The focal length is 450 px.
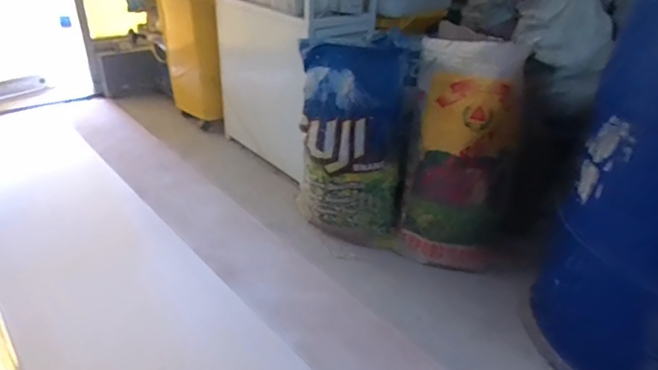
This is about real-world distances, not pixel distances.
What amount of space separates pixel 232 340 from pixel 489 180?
746mm

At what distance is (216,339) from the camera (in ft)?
3.174

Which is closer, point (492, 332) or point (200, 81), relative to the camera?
point (492, 332)

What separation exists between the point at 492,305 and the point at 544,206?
11.15 inches

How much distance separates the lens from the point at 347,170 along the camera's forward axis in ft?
3.990

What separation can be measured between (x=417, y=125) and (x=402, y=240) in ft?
1.105

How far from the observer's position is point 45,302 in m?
1.056

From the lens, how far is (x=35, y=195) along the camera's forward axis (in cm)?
139.0

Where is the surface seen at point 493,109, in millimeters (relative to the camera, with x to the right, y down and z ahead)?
(396, -180, 1069)

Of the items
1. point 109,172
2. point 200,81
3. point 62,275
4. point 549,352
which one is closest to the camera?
point 549,352

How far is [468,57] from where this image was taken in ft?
3.420

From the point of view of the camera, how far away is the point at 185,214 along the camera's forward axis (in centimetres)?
141.0

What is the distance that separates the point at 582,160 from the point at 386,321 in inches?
22.58

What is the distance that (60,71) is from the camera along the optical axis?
6.845ft

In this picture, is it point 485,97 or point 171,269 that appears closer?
point 485,97

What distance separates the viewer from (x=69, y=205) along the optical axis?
1380 mm

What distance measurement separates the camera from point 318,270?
3.988ft

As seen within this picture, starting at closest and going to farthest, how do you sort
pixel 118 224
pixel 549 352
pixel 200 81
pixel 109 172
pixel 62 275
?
pixel 549 352 → pixel 62 275 → pixel 118 224 → pixel 109 172 → pixel 200 81

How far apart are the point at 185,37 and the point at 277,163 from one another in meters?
0.624

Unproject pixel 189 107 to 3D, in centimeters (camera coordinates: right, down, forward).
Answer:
(-60.3, -33.4, 192.9)

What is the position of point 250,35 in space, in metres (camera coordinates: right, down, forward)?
(-0.261, -0.495, 1.472)

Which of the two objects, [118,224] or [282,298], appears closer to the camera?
[282,298]

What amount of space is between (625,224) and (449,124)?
1.531 feet
